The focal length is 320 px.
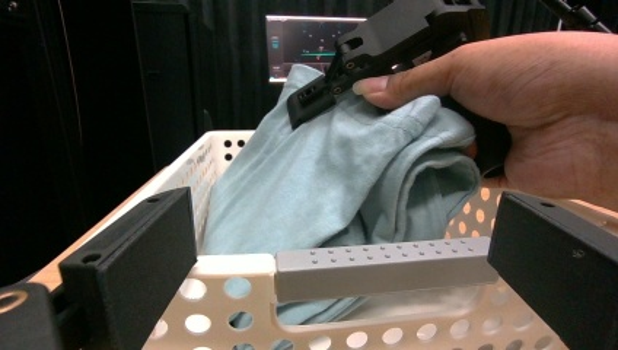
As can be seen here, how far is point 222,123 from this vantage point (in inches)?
85.13

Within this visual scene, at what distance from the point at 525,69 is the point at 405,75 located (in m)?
0.058

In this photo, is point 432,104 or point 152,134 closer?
point 432,104

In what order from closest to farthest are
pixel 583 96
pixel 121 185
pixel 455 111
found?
pixel 583 96 → pixel 455 111 → pixel 121 185

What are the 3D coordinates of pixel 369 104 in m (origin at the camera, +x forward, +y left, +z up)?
(0.195, -0.037, 0.044)

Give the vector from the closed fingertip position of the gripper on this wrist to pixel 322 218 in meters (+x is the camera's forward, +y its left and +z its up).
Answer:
(0.063, 0.002, -0.016)

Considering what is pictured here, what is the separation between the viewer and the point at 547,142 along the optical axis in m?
0.127

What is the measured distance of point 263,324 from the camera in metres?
0.118

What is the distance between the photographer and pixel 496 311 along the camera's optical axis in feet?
0.452

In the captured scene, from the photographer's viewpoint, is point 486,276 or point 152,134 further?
point 152,134

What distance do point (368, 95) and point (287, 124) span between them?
7.6 cm

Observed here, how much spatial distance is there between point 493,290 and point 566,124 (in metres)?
0.073

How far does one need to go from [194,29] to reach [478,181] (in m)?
1.535

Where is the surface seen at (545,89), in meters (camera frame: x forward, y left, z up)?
(0.118, -0.089, 0.032)

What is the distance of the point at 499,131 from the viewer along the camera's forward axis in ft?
0.495

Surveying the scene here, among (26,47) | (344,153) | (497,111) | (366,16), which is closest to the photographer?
(497,111)

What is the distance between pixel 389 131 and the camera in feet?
0.529

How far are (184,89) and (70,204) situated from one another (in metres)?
0.660

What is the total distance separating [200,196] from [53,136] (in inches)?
46.54

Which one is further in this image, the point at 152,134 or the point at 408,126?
the point at 152,134

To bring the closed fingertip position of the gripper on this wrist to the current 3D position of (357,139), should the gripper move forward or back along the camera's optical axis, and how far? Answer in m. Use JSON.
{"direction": "forward", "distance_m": 0.061}

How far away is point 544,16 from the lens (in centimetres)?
217.8

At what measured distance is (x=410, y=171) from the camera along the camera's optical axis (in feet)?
0.508

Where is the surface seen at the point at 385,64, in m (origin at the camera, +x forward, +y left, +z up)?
(0.187, -0.045, 0.065)

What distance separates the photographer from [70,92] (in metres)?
1.146

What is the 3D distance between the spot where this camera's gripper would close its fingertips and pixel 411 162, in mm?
57

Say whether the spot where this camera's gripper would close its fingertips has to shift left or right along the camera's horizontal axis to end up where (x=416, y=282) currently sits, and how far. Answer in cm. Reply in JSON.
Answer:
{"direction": "right", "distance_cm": 2.9}
